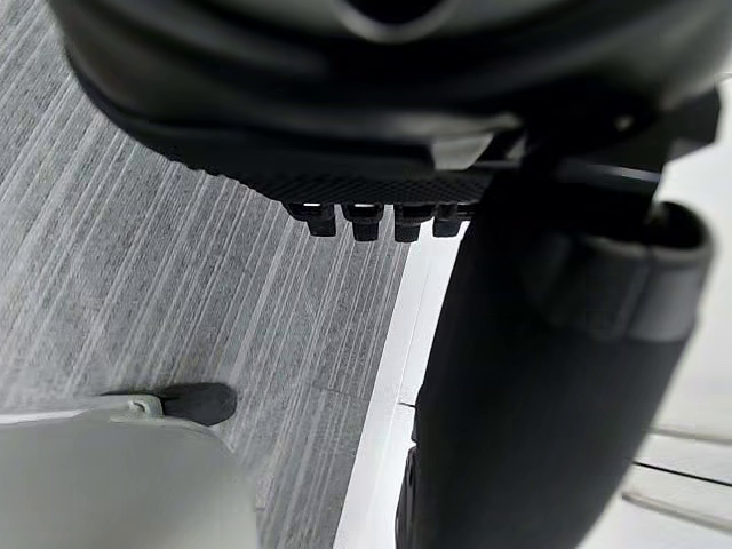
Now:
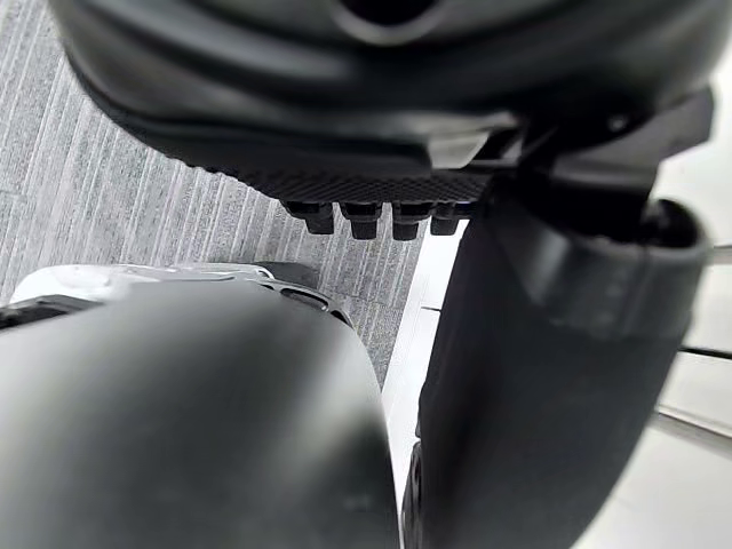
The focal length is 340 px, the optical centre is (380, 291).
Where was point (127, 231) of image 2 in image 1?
[94, 324]
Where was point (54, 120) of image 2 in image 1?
[18, 191]
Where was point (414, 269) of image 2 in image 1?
[379, 363]
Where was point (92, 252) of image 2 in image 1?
[42, 347]
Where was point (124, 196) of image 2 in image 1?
[97, 284]
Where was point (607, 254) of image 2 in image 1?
on the gripper
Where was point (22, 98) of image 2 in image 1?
out of view
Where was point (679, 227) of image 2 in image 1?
on the gripper
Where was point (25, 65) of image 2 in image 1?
out of view
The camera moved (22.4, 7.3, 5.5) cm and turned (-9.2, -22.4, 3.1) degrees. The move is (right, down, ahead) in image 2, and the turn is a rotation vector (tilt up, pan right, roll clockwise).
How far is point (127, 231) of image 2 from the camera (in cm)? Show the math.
Same point in image 1: (94, 324)
Lens distortion: small
With the camera's turn undone = (94, 324) rotated by (9.2, 22.4, -3.1) degrees = (273, 277)
Shift in x = 273 − 127 = 146 px
Pixels from centre = 273 − 380 = -107 px
Depth = (focal length × move right − pixels from centre × move ahead) ÷ shift = (340 × 22.4 − (-107) × 5.5) ÷ 146 = (7616 − (-588.5)) ÷ 146 = 8204.5 ÷ 146 = 56.2 cm
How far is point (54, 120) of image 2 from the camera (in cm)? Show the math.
Same point in image 1: (18, 191)
Lens distortion: too large to triangulate
Estimated depth ≈ 54.1 cm
